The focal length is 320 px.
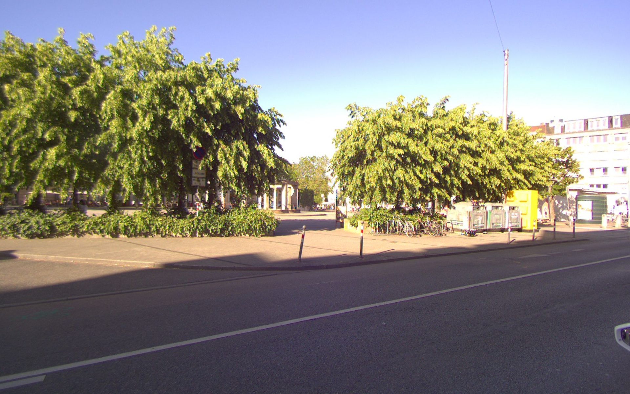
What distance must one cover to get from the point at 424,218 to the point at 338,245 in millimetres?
6554

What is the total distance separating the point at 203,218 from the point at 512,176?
18661 millimetres

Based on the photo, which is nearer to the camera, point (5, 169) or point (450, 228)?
point (5, 169)

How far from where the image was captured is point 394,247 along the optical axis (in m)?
11.3

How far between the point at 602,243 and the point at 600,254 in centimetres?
482

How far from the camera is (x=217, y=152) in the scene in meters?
12.4

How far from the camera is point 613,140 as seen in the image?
63.4 m

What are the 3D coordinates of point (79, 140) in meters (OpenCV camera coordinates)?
(-9.11, -2.17, 12.39)

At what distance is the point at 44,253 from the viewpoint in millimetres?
8702

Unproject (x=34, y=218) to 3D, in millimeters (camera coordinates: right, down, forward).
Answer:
(-10406, 679, 11878)

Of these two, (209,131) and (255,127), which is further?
(255,127)

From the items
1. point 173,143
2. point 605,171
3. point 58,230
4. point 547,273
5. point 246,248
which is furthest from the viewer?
point 605,171

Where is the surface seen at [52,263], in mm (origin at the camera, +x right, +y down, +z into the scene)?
(-6487, 1502, 7915)

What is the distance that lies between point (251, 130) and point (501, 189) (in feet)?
51.6

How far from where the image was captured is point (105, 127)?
37.6ft

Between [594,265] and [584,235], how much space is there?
10977 mm

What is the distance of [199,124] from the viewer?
42.3ft

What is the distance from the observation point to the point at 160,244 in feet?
35.0

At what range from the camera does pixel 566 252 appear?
10.6 m

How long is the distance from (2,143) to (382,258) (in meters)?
13.8

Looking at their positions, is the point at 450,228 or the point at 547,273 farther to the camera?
the point at 450,228

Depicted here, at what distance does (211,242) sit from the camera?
11363mm

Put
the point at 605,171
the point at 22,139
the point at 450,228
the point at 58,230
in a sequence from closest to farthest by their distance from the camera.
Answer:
the point at 22,139
the point at 58,230
the point at 450,228
the point at 605,171
